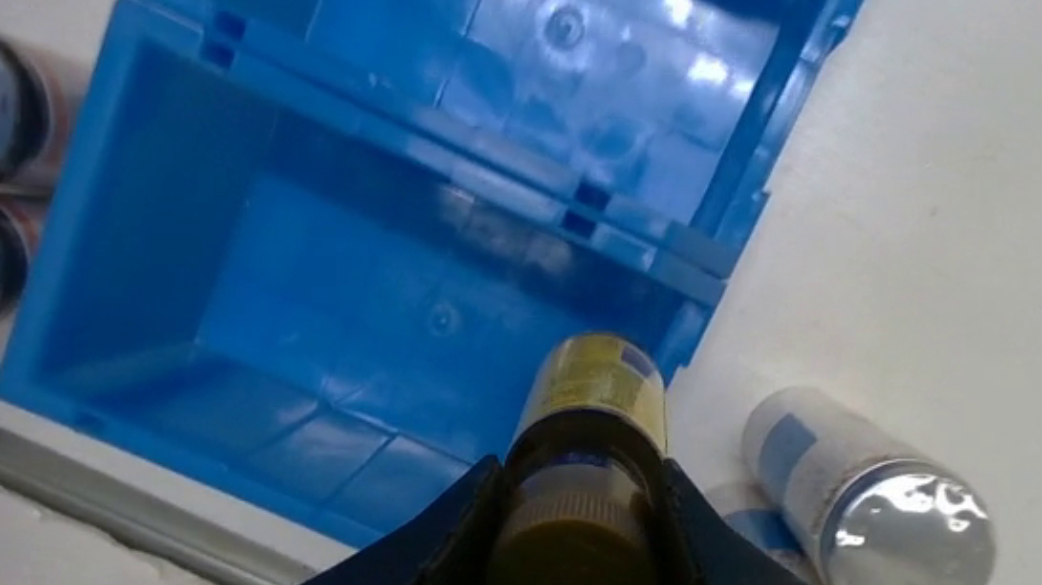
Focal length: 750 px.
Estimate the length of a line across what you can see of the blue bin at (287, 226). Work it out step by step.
Actual span: about 23.5 cm
Edge pixels: (113, 21), (725, 277)
Span in the image = sqrt((725 - 113)^2 + (277 - 21)^2) = 663 px
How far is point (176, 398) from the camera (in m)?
0.313
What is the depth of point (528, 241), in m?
0.369
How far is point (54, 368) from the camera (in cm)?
27.7
